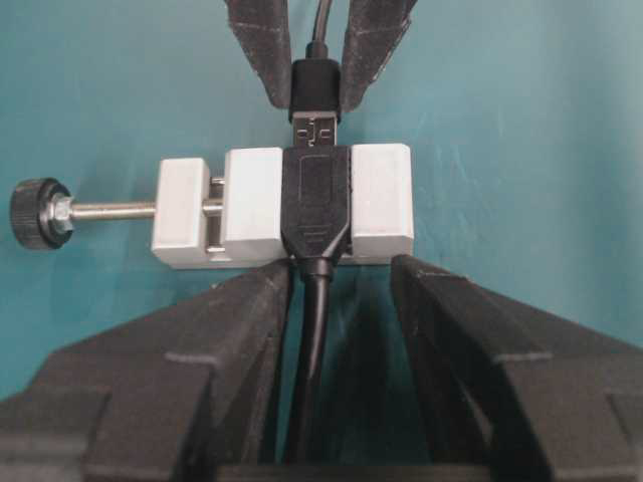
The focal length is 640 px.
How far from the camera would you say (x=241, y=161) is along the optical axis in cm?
14.6

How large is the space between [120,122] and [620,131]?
0.139m

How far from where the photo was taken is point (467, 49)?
0.185m

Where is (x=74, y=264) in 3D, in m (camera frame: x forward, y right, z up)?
(0.167, -0.062, -0.007)

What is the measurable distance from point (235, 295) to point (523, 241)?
0.081 metres

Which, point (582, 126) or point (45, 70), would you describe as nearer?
point (582, 126)

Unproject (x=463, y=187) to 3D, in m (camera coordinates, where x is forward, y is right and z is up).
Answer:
(0.166, 0.039, 0.013)

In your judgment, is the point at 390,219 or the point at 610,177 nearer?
the point at 390,219

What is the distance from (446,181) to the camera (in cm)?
16.7

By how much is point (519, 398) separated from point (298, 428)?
2.51 inches

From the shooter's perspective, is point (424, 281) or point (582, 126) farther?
point (582, 126)

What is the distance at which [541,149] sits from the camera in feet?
0.554

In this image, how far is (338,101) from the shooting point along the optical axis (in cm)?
14.9

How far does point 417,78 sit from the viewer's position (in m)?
0.182

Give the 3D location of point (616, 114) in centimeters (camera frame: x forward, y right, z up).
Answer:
(17.1, 8.2, 3.3)

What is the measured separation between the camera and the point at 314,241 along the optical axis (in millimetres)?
135

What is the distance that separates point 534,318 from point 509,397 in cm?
2.6

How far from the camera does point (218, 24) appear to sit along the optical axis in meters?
0.199

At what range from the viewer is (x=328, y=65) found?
0.150 metres

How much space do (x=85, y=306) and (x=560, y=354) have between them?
0.394ft

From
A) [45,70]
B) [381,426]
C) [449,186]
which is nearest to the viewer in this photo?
[381,426]

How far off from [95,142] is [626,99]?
14.8 centimetres

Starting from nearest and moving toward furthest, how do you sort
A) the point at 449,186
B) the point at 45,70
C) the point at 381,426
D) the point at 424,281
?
the point at 424,281 → the point at 381,426 → the point at 449,186 → the point at 45,70
